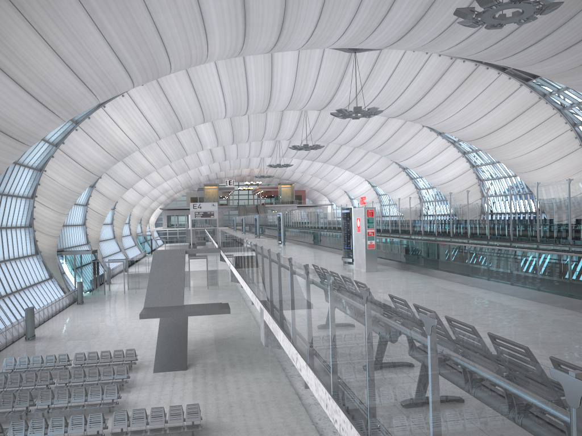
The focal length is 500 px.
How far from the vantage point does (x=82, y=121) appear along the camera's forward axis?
37.0m

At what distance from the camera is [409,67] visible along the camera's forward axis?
134 feet

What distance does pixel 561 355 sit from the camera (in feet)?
17.9

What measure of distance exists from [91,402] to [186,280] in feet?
95.9

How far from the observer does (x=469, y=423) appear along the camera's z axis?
2.13 m

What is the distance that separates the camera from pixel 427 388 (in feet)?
8.25

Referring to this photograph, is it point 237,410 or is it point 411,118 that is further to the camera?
point 411,118

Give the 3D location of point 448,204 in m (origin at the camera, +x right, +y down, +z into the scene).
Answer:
(4.70, -0.40, 15.03)

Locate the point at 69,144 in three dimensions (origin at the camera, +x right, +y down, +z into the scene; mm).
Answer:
(-16679, -5545, 37974)

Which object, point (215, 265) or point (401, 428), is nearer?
point (401, 428)

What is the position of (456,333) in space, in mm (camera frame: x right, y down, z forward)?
(726, 507, 2208)

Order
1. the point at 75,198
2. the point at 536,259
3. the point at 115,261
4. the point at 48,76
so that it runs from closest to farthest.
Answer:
1. the point at 536,259
2. the point at 48,76
3. the point at 75,198
4. the point at 115,261

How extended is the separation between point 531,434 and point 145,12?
76.4 feet

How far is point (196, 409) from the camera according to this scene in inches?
620

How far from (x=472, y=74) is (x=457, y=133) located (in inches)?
364

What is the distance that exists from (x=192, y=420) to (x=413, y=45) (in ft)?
83.6

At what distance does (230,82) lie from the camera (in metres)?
39.6

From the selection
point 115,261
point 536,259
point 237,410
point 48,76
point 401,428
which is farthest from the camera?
point 115,261

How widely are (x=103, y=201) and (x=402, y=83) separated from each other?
36.4 meters

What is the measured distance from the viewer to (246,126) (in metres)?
59.4

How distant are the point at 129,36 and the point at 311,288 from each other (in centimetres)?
2086

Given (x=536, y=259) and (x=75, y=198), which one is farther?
(x=75, y=198)

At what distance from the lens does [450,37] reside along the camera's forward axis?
96.2 feet
